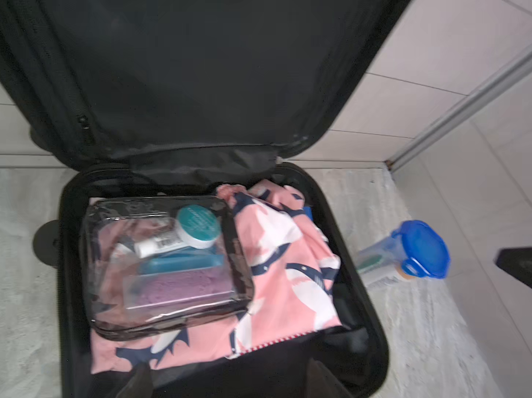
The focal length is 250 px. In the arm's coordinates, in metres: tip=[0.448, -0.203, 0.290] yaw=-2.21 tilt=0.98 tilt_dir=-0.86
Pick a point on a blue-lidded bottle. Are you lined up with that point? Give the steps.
Blue-lidded bottle: pixel (419, 255)
Going straight down, the gripper lands at: (166, 371)
Error right in the image ≈ 0.334 m
Error up in the image ≈ 0.134 m
Image right, in the arm's axes = (cos(yaw), sin(yaw)) = (cos(-2.21), sin(-2.21)) = (-0.597, -0.803)
Image up, in the arm's axes = (-sin(yaw), cos(yaw)) = (0.803, -0.597)
Move = error right · image right + error up · image up = 0.334 · (-0.597, -0.803) + 0.134 · (0.803, -0.597) = (-0.092, -0.348) m
Goal = tip + move = (0.448, -0.203) + (-0.092, -0.348) = (0.356, -0.551) m
Distance to move = √((-0.092)² + (-0.348)²) = 0.360 m
Lined up (within 0.02 m)? 0.360 ≥ 0.02, so no
